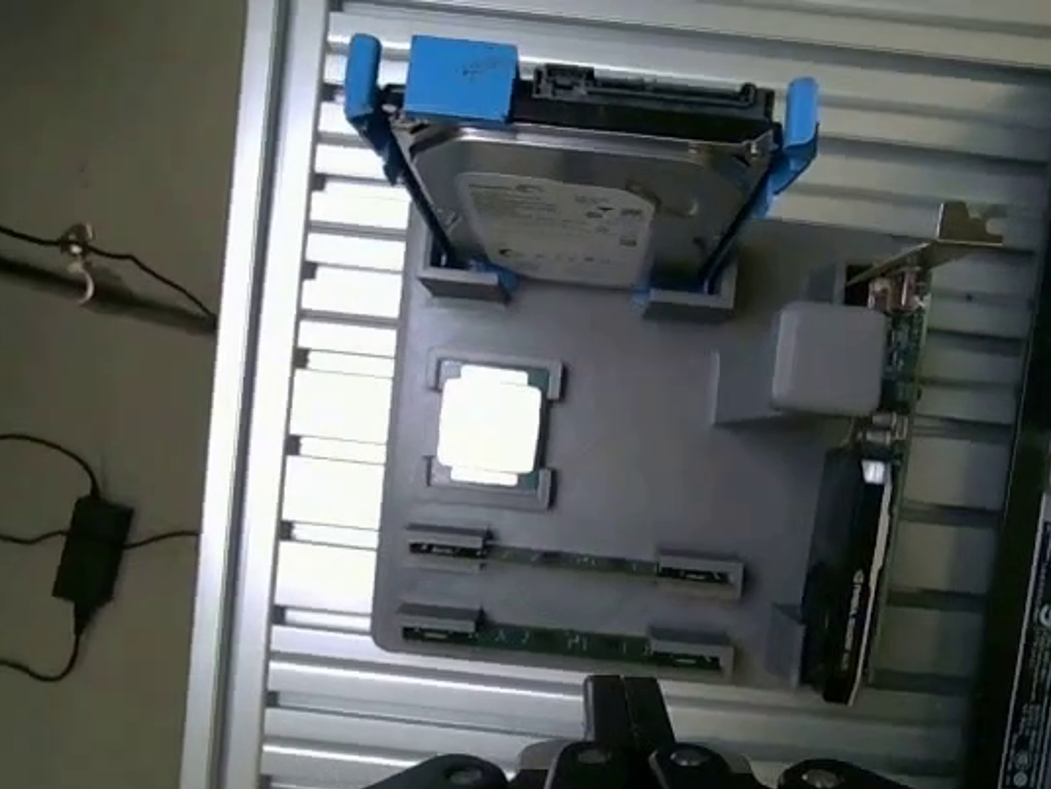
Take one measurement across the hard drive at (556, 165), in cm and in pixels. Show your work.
Real size: about 11.3 cm
Edges: (372, 145), (781, 191)
Size in the image = sqrt((781 - 372)^2 + (191 - 145)^2) = 412 px
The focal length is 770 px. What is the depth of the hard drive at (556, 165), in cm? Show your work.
Distance from the camera = focal length * real size / size in the image = 770 * 11.3 / 412 = 21.1 cm
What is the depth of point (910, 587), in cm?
35.2
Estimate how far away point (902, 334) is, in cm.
26.9
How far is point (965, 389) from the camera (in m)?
0.348
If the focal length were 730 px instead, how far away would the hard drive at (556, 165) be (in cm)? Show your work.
Distance from the camera = focal length * real size / size in the image = 730 * 11.3 / 412 = 20.0 cm
